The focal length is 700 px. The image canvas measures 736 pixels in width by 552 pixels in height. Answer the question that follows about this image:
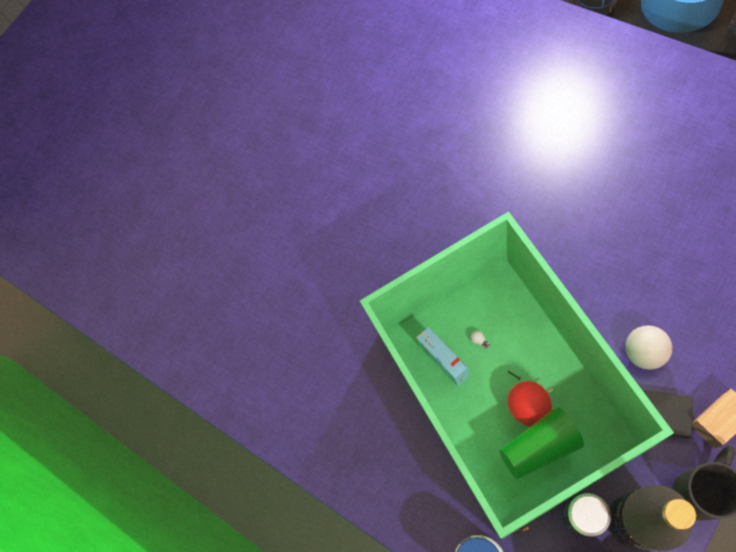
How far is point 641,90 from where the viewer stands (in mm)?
1261

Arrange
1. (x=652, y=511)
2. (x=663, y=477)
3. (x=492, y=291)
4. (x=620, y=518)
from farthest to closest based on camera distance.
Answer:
(x=492, y=291), (x=663, y=477), (x=620, y=518), (x=652, y=511)

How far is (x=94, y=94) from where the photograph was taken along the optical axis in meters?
1.507

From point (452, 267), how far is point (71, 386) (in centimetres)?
146.7

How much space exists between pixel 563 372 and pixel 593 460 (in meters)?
0.141

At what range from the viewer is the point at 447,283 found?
1.140 metres

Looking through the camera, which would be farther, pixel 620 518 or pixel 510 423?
pixel 510 423

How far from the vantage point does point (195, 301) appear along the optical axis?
4.209 feet

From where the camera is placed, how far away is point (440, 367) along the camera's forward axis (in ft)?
3.744

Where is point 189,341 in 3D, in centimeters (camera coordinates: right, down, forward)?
(-32.3, 11.9, 125.7)

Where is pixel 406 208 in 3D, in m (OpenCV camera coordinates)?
(0.070, -0.123, 1.268)

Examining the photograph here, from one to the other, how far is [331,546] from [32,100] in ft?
4.208

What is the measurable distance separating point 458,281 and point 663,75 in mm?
547

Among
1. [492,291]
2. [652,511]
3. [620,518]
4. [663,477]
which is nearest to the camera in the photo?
[652,511]

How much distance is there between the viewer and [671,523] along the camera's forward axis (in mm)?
741

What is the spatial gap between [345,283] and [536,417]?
1.330ft

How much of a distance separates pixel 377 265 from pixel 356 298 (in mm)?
71

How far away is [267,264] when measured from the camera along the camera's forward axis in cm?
128.2

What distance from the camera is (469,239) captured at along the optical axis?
1039 mm

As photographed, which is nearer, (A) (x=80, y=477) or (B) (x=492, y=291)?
(B) (x=492, y=291)

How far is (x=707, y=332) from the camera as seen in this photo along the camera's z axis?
109.2 centimetres

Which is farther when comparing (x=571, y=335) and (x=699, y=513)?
(x=571, y=335)

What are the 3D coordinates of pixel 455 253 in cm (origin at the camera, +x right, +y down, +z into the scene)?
(13.3, -3.4, 105.0)
